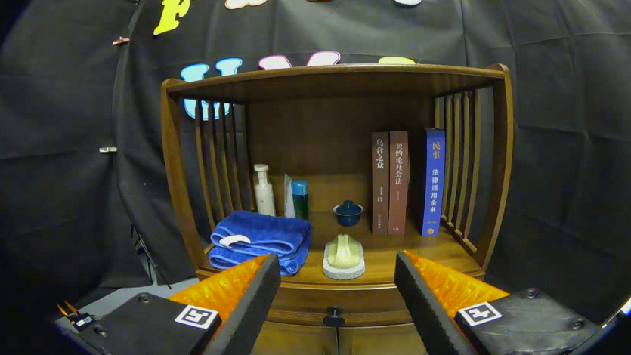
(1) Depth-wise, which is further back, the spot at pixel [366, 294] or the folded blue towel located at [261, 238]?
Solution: folded blue towel located at [261, 238]
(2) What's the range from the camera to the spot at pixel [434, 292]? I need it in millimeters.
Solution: 93
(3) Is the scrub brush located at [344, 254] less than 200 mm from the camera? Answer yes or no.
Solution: No.
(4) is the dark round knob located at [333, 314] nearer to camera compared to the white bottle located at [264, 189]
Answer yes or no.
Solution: Yes.
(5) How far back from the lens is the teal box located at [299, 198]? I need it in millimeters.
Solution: 582
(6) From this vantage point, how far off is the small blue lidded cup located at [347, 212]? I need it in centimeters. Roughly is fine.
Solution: 59
